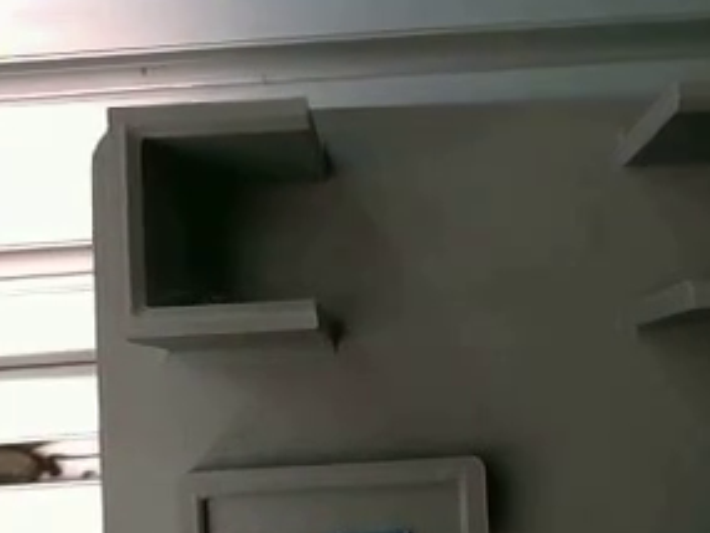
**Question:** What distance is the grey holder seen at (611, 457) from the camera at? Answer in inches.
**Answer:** approx. 8 inches

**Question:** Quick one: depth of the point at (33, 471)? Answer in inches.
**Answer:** approx. 8 inches

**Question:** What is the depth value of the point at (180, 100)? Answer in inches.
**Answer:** approx. 8 inches

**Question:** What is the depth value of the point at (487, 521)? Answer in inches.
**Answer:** approx. 8 inches

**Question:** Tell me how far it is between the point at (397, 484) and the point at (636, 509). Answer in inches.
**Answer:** approx. 2 inches

